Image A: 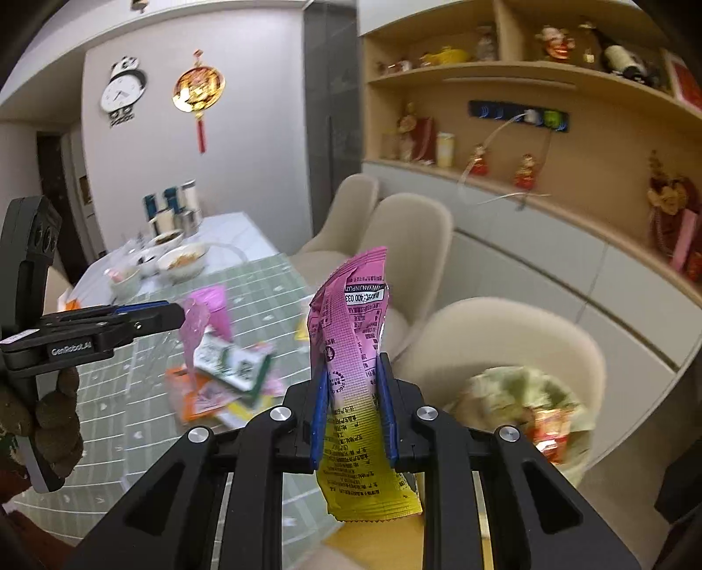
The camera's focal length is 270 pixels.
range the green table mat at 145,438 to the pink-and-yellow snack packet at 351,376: 16 in
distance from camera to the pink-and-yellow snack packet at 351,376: 4 in
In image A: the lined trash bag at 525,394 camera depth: 13 in
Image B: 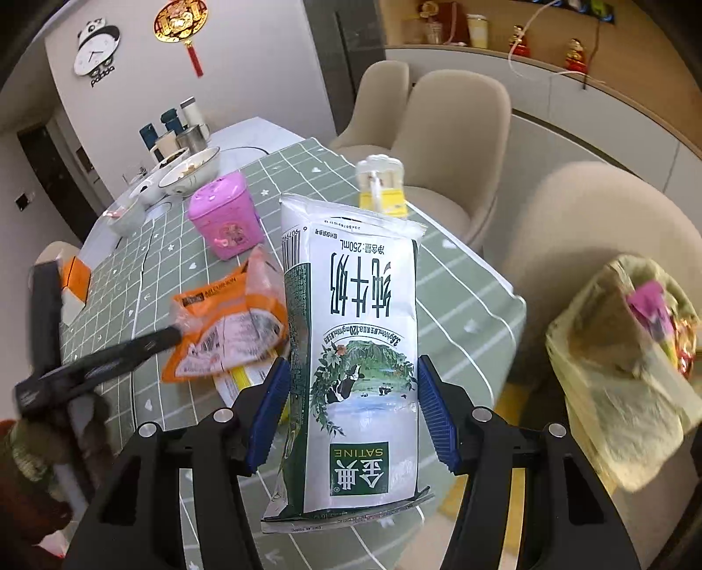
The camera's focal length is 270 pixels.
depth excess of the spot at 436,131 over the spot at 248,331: 20 in
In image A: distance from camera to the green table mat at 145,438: 11 in
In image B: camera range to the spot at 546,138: 22 in
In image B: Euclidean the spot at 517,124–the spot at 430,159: 14 in
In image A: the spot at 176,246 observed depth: 32 in
